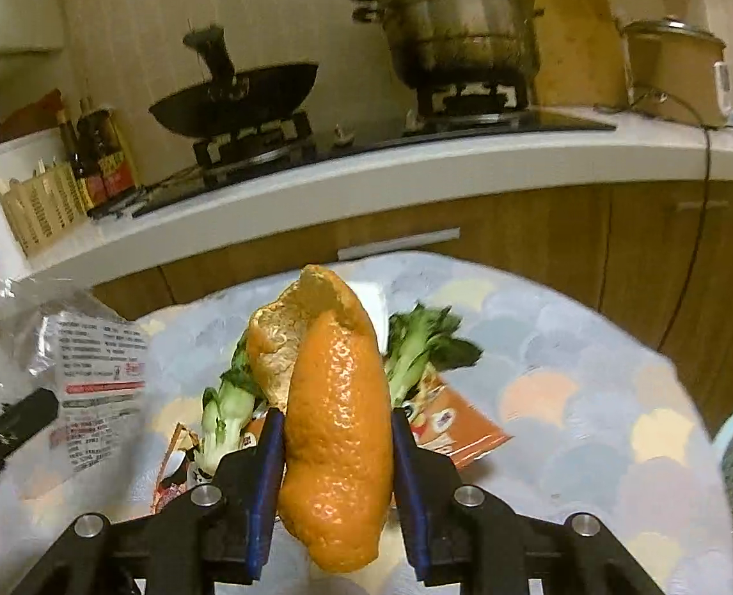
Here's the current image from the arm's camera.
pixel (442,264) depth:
0.398 m.
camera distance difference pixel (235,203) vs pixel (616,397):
0.189 m.
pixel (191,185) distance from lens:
0.555 m.
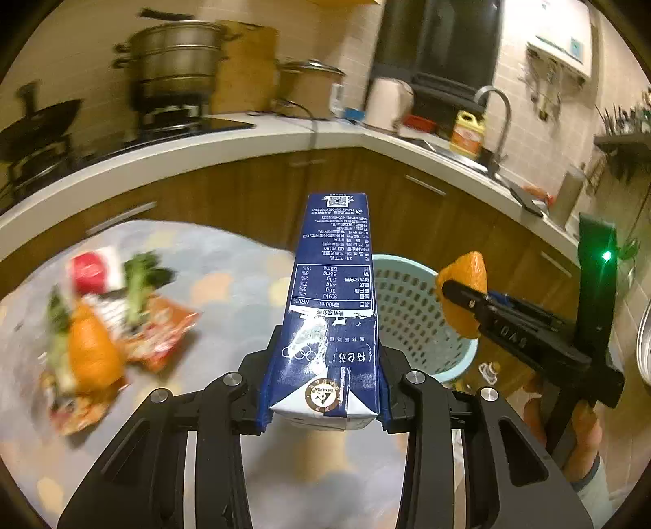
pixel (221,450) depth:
0.044 m.
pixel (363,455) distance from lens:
0.167 m.
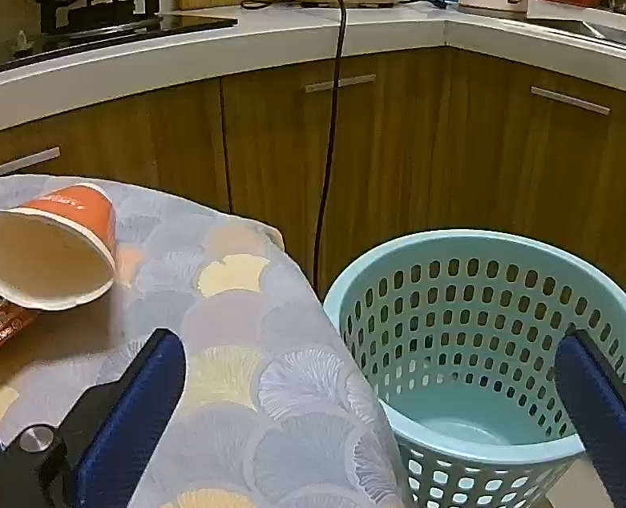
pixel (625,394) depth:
0.078 m.
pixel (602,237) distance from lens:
0.717 m.
